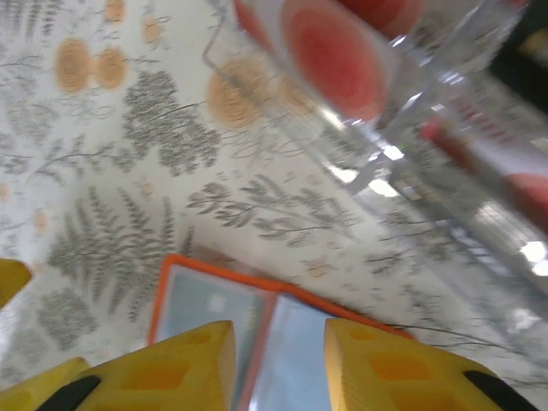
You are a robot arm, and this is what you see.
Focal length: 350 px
How far is the spot at column 54, row 162 from me, looking through this camera? Answer in millimeters. Digits only.
=> 278
Guess how far the spot at column 279, row 375 is from the lens. Answer in millimeters. Digits only.
=> 196
Next, the distance between the spot at column 279, row 375 and the spot at column 414, row 166. Answer in millimeters. Digits only.
=> 135
Which is farther out, the spot at column 66, row 42 or the spot at column 165, row 300?
=> spot at column 66, row 42
The spot at column 414, row 166 nearer to the lens than the spot at column 191, row 198?
=> yes
Find the real distance, not the image one, between the spot at column 54, row 162 and the spot at column 165, row 300. Answer in millimeters. Digits only.
=> 159
Based on this photo, what's the distance between the spot at column 66, row 42 and the spot at column 191, row 198? Answer in millimeters. Digits only.
=> 162
